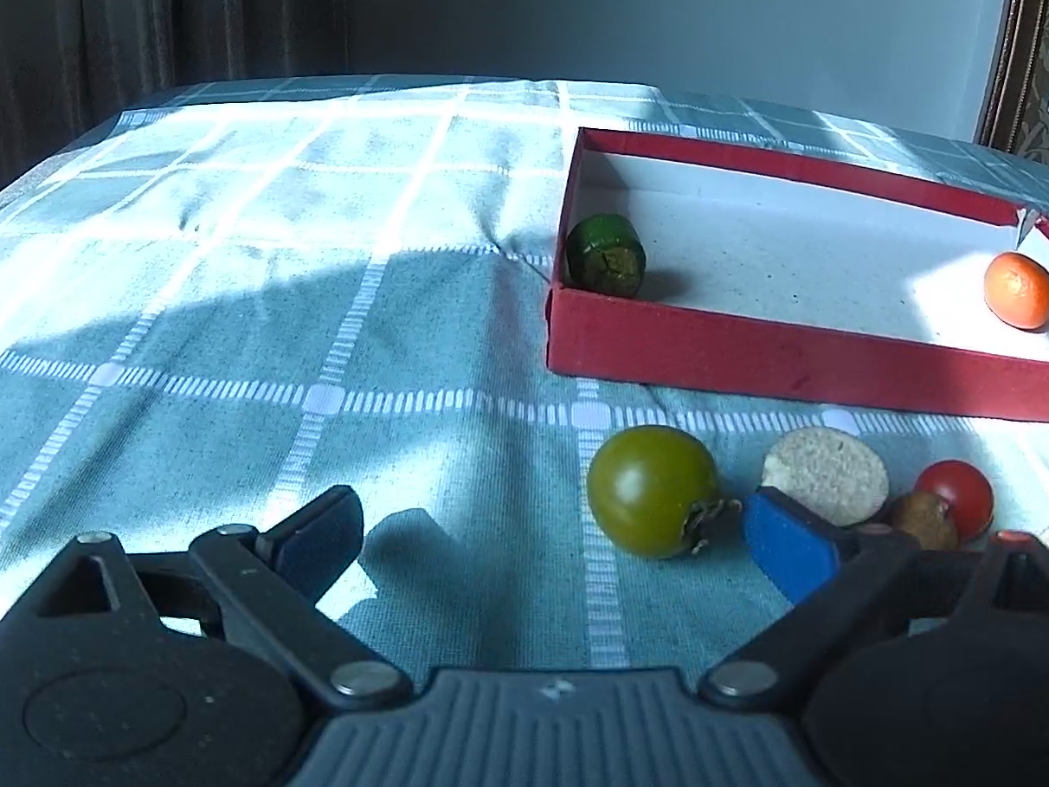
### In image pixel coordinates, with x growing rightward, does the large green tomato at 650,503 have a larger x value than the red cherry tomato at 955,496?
no

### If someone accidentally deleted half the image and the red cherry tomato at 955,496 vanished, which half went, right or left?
right

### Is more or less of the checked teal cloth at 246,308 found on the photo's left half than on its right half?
more

